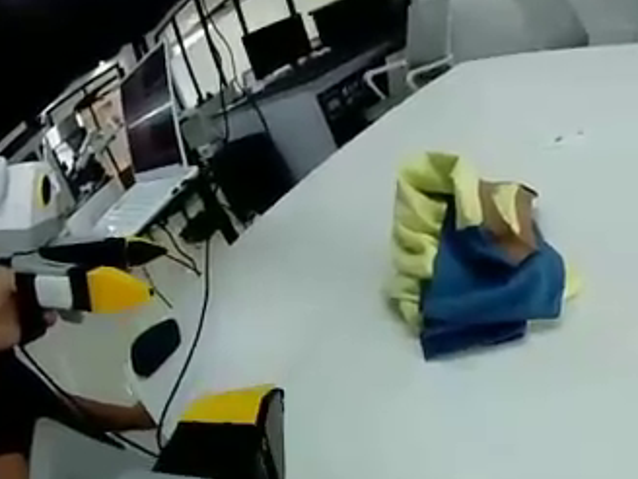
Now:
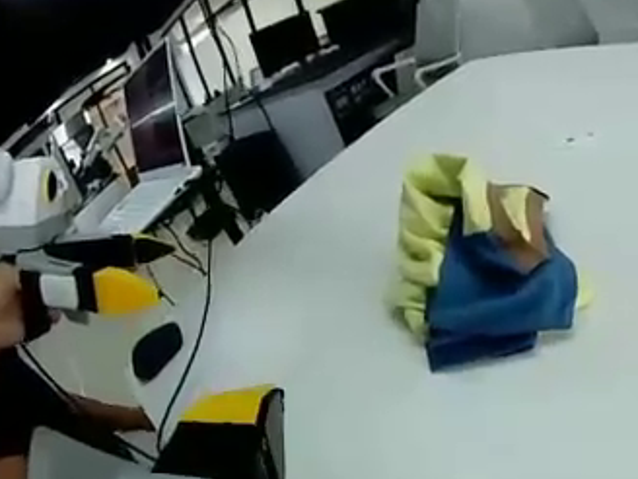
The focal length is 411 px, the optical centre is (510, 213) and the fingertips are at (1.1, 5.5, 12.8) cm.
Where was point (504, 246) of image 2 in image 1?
[495, 240]
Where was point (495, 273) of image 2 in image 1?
[486, 265]
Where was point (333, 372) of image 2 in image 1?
[330, 368]
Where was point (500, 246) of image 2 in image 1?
[491, 240]
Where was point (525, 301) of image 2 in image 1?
[515, 292]
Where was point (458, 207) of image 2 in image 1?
[450, 203]
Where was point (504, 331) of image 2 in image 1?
[496, 320]
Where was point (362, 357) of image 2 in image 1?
[358, 350]
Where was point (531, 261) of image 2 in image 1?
[521, 254]
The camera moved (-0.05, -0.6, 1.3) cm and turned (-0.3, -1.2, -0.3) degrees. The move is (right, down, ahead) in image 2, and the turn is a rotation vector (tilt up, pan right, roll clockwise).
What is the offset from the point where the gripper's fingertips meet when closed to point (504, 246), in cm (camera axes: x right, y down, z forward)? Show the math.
Match in image 1: (495, 240)
Lens distortion: small
Without the rotation = (495, 240) rotated by (0.3, 1.2, 0.3) degrees = (503, 238)
Parallax in y = 238 - 246 = -8 px, too small to triangulate
Depth by eye ~ 31.9 cm
Right of the camera = (x - centre x) * depth / focal length = (504 - 510) * 31.9 / 411 = -0.5 cm
Down from the camera = (y - centre y) * depth / focal length = (246 - 213) * 31.9 / 411 = 2.6 cm
From the fingertips = (right, down, depth) - fingertips = (-0.5, 2.6, 31.9) - (1.1, 5.5, 12.8) = (-1.6, -2.9, 19.1) cm
Between the fingers? no
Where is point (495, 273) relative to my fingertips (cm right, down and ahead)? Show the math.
Match in image 1: (486, 265)
Lens distortion: small
Without the rotation = (486, 265) rotated by (0.3, 1.2, 0.3) degrees = (494, 263)
Parallax in y = 263 - 273 = -10 px
Pixels from centre = 263 - 213 = 50 px
Depth = (focal length * move down - pixels from centre * move ahead) / parallax = (411 * (-0.6) - 50 * 1.3) / (-10) = (-246.6 - 65) / (-10) = -311.6 / (-10) = 31.2 cm
Right of the camera = (x - centre x) * depth / focal length = (495 - 510) * 31.2 / 411 = -1.1 cm
Down from the camera = (y - centre y) * depth / focal length = (273 - 213) * 31.2 / 411 = 4.6 cm
From the fingertips = (right, down, depth) - fingertips = (-1.1, 4.6, 31.2) - (1.1, 5.5, 12.8) = (-2.2, -0.9, 18.4) cm
Between the fingers? no
